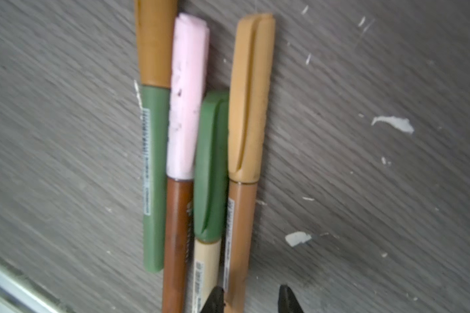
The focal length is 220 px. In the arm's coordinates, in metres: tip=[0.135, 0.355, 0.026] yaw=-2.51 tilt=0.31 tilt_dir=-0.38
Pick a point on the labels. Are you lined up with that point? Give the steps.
Labels: pixel (146, 162)
Where the gripper would land: (256, 272)
Error right in the picture ≈ -0.046 m
Error up in the picture ≈ 0.052 m
Picture right, in the arm's axes = (cos(yaw), sin(yaw)) = (cos(-2.51), sin(-2.51)) = (-0.807, -0.590)
Picture up, in the arm's axes = (-sin(yaw), cos(yaw)) = (0.590, -0.807)
Move = error right × picture right + error up × picture up = -0.046 × (-0.807, -0.590) + 0.052 × (0.590, -0.807) = (0.068, -0.015) m
Target = tip + move = (0.135, 0.355) + (0.068, -0.015) = (0.203, 0.340) m
Distance to move = √(0.068² + (-0.015)²) = 0.070 m
Lined up (within 0.02 m)? 0.070 ≥ 0.02, so no
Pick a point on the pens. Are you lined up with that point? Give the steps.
Pens: pixel (211, 162)
Where the gripper would land: (256, 272)
Error right in the picture ≈ -0.016 m
Error up in the picture ≈ 0.054 m
Picture right, in the arm's axes = (cos(yaw), sin(yaw)) = (cos(-2.51), sin(-2.51)) = (-0.807, -0.590)
Picture up, in the arm's axes = (-sin(yaw), cos(yaw)) = (0.590, -0.807)
Move = error right × picture right + error up × picture up = -0.016 × (-0.807, -0.590) + 0.054 × (0.590, -0.807) = (0.045, -0.034) m
Target = tip + move = (0.135, 0.355) + (0.045, -0.034) = (0.180, 0.321) m
Distance to move = √(0.045² + (-0.034)²) = 0.056 m
Lined up (within 0.02 m)? 0.056 ≥ 0.02, so no
